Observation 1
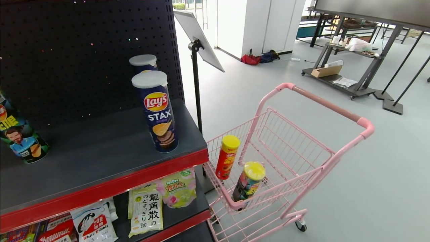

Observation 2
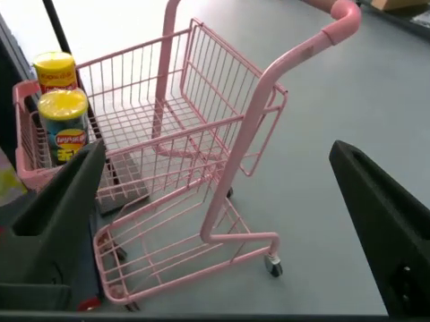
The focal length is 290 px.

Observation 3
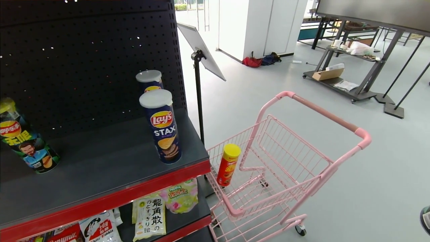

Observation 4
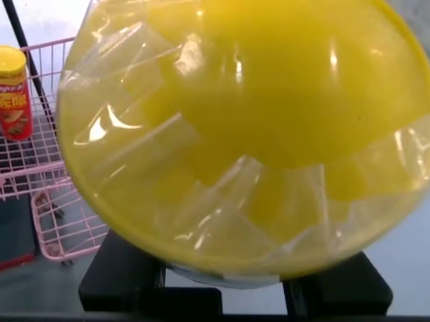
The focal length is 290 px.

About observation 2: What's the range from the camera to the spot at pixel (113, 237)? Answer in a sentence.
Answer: The z-distance from the camera to the spot at pixel (113, 237) is 1.12 metres.
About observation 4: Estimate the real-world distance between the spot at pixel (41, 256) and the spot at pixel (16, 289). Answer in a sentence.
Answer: The straight-line distance between the spot at pixel (41, 256) and the spot at pixel (16, 289) is 0.13 metres.
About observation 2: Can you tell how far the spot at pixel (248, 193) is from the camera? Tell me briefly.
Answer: The depth of the spot at pixel (248, 193) is 1.38 metres.
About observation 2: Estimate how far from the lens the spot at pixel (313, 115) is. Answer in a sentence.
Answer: In camera coordinates, the spot at pixel (313, 115) has a depth of 1.78 metres.
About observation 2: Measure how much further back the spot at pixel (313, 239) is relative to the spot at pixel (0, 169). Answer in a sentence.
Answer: The range offset of the spot at pixel (313, 239) beyond the spot at pixel (0, 169) is 0.64 metres.
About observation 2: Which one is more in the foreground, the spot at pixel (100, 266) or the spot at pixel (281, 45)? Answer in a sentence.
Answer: Between the spot at pixel (100, 266) and the spot at pixel (281, 45), the one more in the foreground is the spot at pixel (100, 266).
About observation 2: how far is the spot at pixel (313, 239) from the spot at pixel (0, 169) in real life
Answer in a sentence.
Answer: distance from the spot at pixel (0, 169) to the spot at pixel (313, 239) is roughly 1.12 metres
